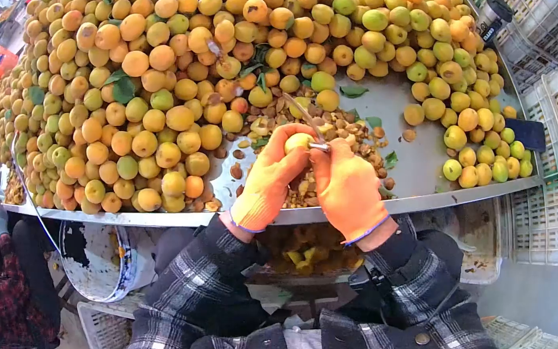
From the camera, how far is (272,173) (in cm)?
28.4

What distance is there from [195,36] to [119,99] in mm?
187

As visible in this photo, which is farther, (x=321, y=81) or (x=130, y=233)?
(x=130, y=233)

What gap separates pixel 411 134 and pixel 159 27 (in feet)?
1.72

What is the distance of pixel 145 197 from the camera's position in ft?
1.31

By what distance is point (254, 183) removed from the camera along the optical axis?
0.29 m

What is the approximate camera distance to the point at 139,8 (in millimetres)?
324

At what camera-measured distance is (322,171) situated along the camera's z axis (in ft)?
0.95

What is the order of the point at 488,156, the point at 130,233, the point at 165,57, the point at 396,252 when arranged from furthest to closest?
the point at 130,233 → the point at 488,156 → the point at 165,57 → the point at 396,252

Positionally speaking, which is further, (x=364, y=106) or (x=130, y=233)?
(x=130, y=233)

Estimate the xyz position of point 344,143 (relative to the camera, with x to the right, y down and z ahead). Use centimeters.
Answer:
(8.0, -3.7, 28.9)

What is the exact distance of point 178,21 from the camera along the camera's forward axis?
35.8 cm

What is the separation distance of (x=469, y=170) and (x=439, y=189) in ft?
0.26

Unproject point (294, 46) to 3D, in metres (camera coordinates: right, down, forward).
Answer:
(0.030, -0.254, 0.436)

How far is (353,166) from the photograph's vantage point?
0.28m

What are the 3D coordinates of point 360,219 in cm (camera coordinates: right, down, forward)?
(10.0, 5.6, 28.5)

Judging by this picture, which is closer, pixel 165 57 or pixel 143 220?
pixel 165 57

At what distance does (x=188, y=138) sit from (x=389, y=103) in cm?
43.2

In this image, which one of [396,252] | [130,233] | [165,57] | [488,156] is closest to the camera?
[396,252]

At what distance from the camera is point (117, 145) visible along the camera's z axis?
36.7 cm

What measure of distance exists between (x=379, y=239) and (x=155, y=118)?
16.06 inches

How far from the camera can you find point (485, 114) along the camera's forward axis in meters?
0.38

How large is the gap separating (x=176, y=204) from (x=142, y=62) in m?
0.27
